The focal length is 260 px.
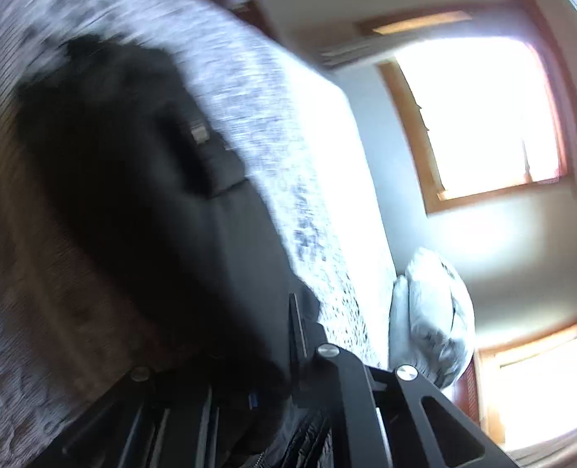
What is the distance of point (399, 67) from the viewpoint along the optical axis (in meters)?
1.47

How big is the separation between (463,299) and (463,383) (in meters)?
0.77

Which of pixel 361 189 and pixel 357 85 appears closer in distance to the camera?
pixel 361 189

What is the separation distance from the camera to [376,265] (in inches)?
43.57

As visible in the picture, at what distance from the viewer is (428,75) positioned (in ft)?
4.71

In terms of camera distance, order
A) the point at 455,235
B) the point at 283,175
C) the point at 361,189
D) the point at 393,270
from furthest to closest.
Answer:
the point at 455,235, the point at 393,270, the point at 361,189, the point at 283,175

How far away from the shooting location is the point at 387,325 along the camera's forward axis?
3.747 ft

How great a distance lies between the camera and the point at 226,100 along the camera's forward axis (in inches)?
11.98

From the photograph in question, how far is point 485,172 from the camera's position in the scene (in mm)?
1598

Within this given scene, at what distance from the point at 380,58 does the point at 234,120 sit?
1.72 meters

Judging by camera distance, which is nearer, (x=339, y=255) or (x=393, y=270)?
(x=339, y=255)

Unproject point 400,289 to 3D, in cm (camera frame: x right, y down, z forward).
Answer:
(63.6, 30.8, 132.2)

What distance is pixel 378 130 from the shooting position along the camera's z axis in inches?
67.65

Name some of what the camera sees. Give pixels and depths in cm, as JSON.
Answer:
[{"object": "quilted bedspread", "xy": [271, 112], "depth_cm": 43.3}, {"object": "pale pillow", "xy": [434, 313], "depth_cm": 104.9}]

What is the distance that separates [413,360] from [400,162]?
4.629 ft

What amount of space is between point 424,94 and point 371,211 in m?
1.14

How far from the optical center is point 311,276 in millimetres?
451

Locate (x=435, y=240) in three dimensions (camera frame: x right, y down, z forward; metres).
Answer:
(1.286, 0.049, 1.976)
